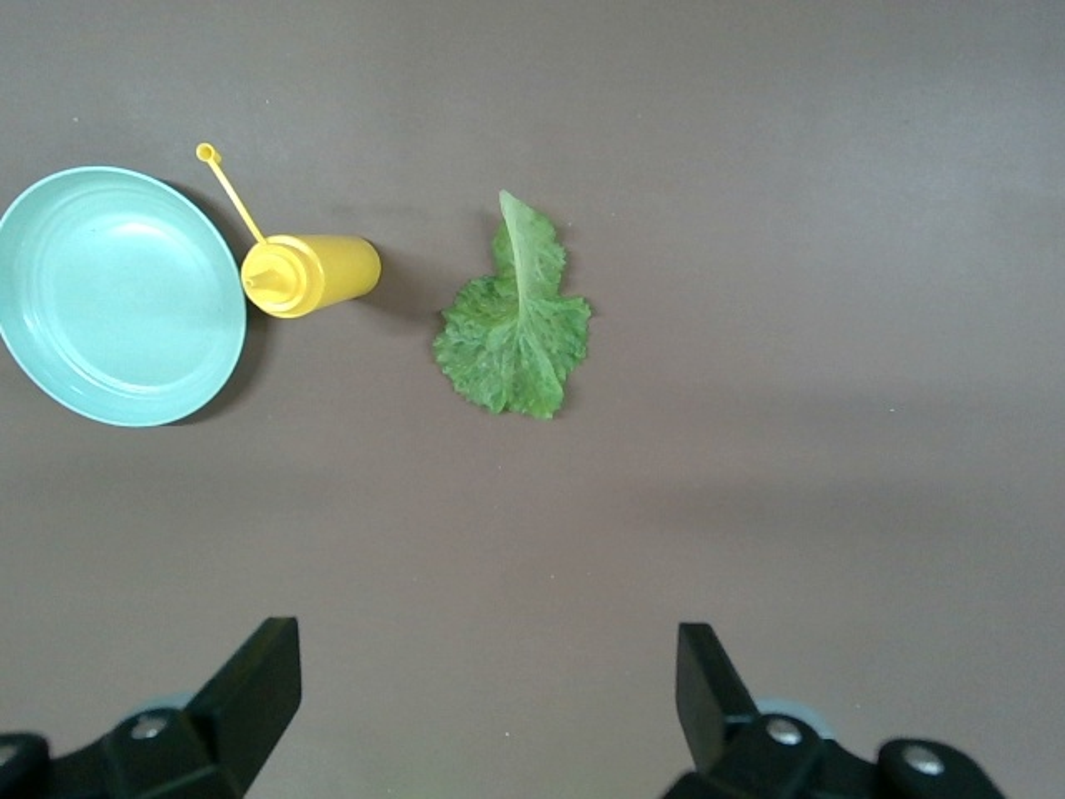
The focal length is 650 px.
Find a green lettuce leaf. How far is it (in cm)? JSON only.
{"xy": [516, 325], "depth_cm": 49.4}
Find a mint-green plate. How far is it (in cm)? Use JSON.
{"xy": [117, 295], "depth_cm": 50.8}
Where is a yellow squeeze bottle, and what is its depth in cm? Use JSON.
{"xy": [312, 275], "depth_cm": 37.1}
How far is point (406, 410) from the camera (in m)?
0.532
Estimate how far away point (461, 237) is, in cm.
49.8
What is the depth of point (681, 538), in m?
0.554
